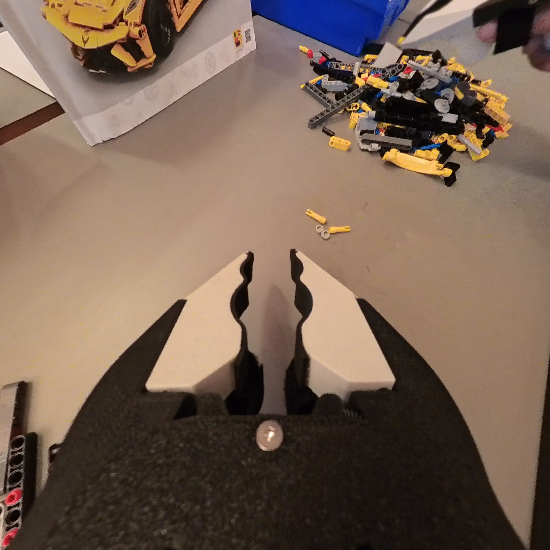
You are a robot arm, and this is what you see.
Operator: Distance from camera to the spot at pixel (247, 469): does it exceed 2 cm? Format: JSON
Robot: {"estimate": true}
